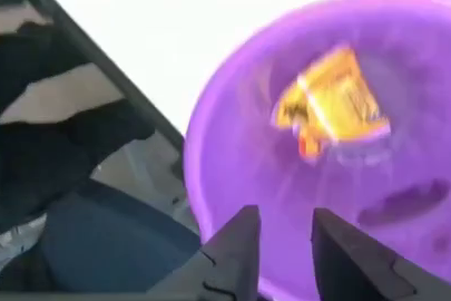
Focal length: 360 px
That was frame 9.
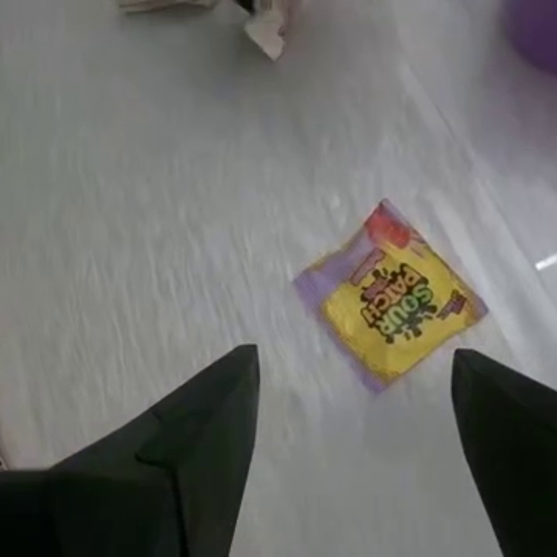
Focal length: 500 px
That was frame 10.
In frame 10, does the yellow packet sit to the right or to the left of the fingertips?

right

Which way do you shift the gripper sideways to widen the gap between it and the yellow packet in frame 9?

left

